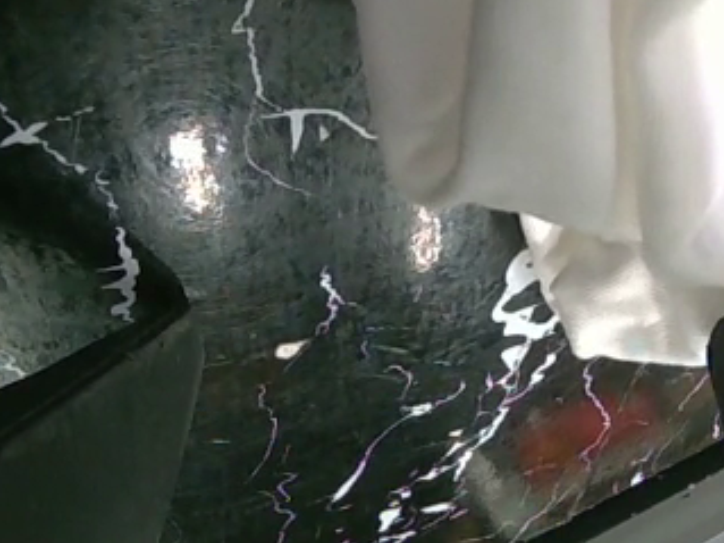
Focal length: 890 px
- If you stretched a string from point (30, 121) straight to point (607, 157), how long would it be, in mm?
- I'd say 73 mm.
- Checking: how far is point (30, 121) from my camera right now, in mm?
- It's about 116 mm away.
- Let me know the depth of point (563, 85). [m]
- It's roughly 0.102 m from the lens.
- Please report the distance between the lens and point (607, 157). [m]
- I'd estimate 0.109 m.
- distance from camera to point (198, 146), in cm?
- The camera is 13.0 cm from point (198, 146).
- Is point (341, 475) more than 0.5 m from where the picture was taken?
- no
